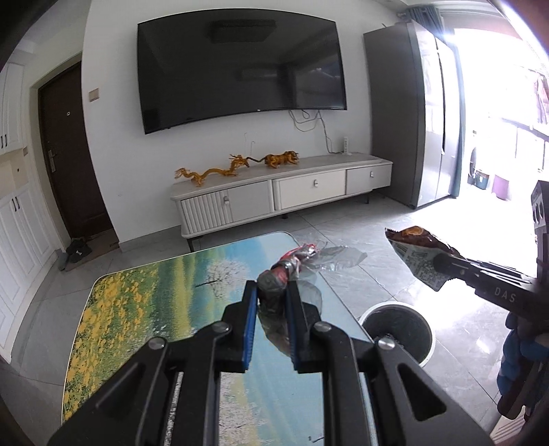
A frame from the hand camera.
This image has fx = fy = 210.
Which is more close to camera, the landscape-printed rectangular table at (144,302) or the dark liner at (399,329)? The landscape-printed rectangular table.
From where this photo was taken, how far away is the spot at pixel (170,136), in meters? 1.191 meters.
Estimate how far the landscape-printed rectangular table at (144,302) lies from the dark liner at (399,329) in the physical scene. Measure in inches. 28.9 inches.
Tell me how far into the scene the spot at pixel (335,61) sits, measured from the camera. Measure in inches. 49.2 inches.
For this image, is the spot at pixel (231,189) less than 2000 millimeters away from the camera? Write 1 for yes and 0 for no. 1
